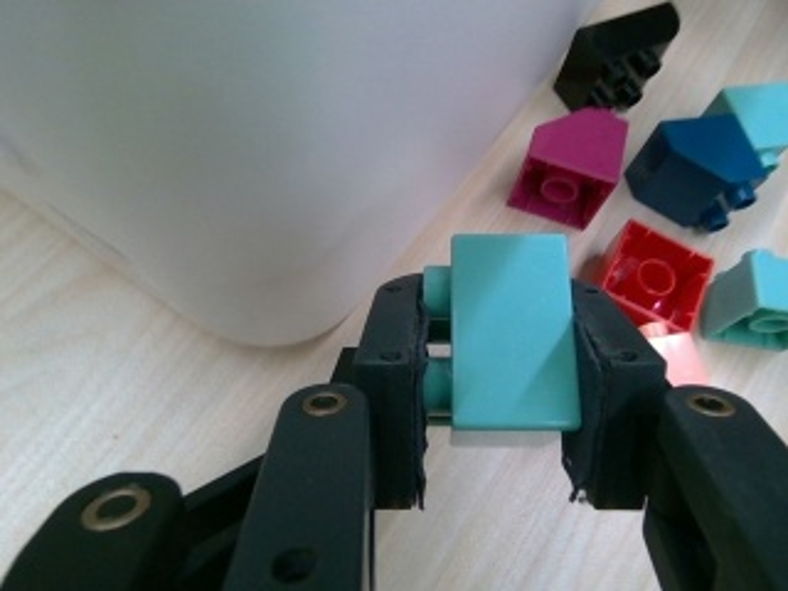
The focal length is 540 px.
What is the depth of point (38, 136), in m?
0.08
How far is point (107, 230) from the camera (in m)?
0.10
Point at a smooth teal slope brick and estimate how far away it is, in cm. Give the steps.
Location: (513, 333)
Edges: (445, 335), (573, 332)
Span in the image = sqrt((573 - 445)^2 + (335 - 332)^2) = 128 px
Physical span: about 2.2 cm
Distance from the camera = focal length * physical span / span in the image = 540 * 2.2 / 128 = 9.3 cm
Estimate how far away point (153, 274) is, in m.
0.12
